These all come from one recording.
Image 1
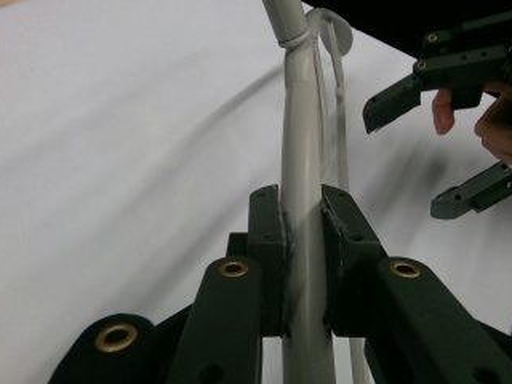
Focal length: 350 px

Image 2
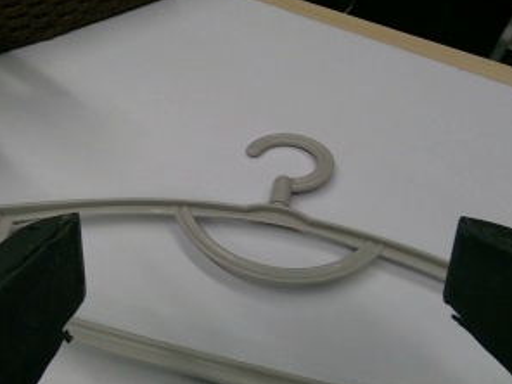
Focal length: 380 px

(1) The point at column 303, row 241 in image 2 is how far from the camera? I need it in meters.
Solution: ~0.231 m
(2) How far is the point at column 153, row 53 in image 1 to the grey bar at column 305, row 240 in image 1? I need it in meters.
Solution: ~0.295 m
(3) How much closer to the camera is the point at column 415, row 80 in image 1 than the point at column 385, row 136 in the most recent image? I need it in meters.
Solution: 0.101 m
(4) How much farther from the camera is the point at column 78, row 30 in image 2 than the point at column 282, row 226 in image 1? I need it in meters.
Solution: 0.327 m
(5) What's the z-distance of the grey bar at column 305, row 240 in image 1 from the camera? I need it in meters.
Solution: ~0.090 m
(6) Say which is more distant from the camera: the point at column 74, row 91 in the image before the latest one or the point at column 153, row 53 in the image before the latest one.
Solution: the point at column 153, row 53 in the image before the latest one
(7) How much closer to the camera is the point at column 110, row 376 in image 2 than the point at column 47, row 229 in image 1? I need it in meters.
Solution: 0.042 m
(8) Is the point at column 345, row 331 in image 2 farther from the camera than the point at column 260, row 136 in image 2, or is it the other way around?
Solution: the point at column 260, row 136 in image 2
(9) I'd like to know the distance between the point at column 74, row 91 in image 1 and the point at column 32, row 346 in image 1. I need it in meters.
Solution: ~0.191 m
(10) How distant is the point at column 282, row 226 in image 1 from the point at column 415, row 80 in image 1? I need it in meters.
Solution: ~0.172 m
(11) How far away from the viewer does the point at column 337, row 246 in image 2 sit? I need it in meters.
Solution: ~0.231 m
